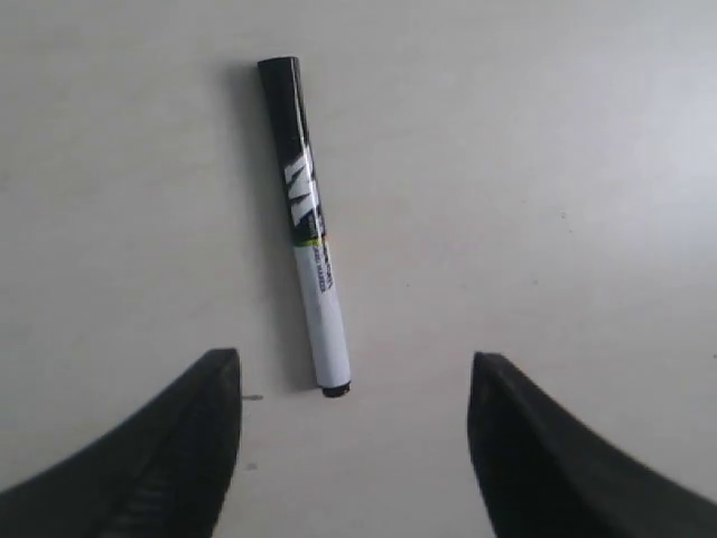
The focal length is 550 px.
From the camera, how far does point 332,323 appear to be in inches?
9.50

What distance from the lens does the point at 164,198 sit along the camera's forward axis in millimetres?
217

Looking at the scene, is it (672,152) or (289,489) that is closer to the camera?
(289,489)

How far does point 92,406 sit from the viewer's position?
0.219 meters

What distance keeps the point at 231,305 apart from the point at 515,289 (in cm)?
14.1

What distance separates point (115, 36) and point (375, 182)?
0.380ft

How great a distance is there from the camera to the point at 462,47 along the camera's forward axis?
0.826 ft

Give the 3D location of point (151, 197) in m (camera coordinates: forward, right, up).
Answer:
(0.215, -0.079, 0.018)

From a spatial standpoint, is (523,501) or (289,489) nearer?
(523,501)

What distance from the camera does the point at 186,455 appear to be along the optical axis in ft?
0.281

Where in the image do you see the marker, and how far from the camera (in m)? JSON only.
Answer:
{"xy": [304, 231], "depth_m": 0.229}

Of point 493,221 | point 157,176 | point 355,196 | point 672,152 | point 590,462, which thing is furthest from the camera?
point 672,152

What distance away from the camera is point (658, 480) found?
2.88 inches

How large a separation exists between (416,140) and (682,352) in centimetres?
20.9

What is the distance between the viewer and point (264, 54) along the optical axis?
0.222 meters

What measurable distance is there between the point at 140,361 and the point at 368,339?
0.097 m

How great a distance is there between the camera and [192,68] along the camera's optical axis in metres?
0.214

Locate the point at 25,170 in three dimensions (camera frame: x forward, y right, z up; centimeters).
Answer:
(20.0, -11.9, 2.6)
